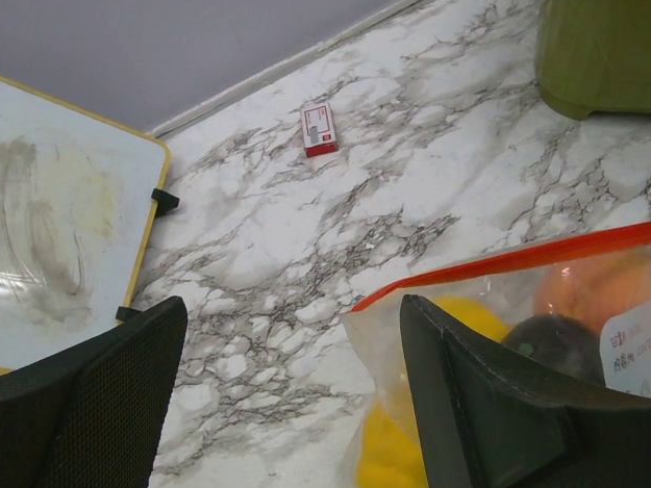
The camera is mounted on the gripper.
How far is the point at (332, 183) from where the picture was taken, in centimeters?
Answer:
50.1 cm.
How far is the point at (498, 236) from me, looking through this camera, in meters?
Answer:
0.424 m.
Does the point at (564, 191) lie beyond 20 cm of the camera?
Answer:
Yes.
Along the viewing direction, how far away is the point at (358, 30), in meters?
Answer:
0.643 m.
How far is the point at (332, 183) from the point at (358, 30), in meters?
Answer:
0.279 m.
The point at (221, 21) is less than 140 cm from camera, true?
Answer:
Yes.
